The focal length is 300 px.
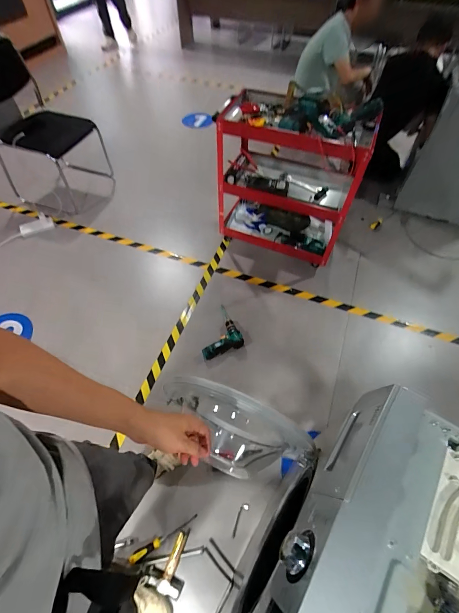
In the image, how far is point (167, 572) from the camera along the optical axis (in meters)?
0.980

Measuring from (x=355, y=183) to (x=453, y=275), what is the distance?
3.099 ft

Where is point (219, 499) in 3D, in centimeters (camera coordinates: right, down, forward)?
(-3.7, 71.0, 110.4)

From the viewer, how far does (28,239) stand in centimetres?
191.4

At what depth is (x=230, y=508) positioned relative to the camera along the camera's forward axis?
108.2 centimetres

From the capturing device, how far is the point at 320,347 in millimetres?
1447

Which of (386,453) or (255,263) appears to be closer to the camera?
(386,453)

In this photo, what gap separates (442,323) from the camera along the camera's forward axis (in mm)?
1472

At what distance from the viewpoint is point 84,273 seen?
6.551ft

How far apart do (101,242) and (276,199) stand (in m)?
1.120

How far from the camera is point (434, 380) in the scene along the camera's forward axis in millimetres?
1379

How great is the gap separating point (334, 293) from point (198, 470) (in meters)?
1.061

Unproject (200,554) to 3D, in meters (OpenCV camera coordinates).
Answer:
(-0.099, 0.835, 1.011)

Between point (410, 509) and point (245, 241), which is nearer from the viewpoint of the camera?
point (410, 509)

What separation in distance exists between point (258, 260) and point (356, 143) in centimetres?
73.1

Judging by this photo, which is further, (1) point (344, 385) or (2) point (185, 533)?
(1) point (344, 385)

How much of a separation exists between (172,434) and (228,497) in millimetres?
845

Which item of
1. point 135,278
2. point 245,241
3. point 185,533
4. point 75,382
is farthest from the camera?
point 135,278

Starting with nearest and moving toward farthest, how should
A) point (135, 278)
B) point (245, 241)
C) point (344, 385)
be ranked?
point (344, 385)
point (245, 241)
point (135, 278)

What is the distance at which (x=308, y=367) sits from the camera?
4.469ft

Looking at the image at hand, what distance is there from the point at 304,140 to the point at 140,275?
1228 millimetres

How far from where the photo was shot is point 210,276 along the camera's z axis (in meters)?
1.740

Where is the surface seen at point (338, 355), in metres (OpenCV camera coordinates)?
(0.522, 0.232, 1.433)
